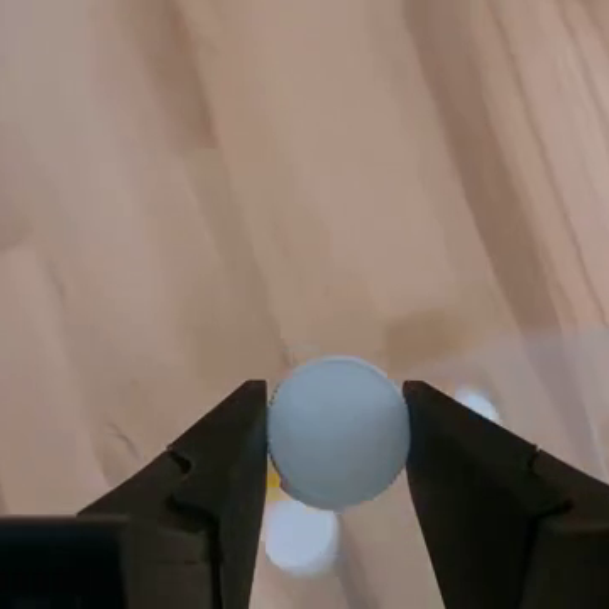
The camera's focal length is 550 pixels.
Is the round white cap at (339, 413) left or right of the gripper, and by how much? A rough figure will do. Say it as you would aloud. Answer: left by three millimetres
